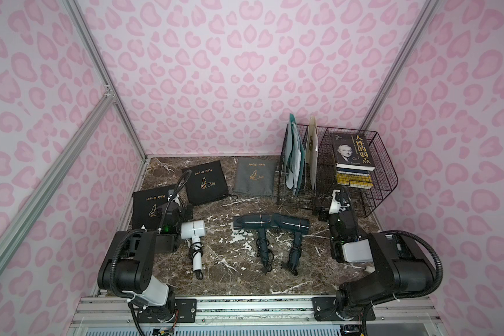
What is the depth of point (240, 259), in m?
0.870
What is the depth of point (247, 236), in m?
0.931
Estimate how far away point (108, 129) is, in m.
0.965
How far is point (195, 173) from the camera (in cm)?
113.5
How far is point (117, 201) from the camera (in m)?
1.030
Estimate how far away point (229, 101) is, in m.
1.024
